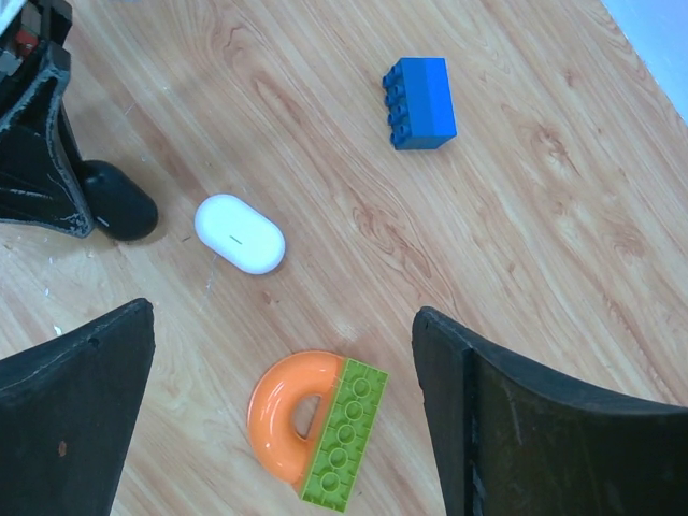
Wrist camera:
Is the white charging case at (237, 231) located at the right of the gripper, in this picture? True or false? -> false
How far must the end effector move forward until its tips are level with the white charging case? -> 13 cm
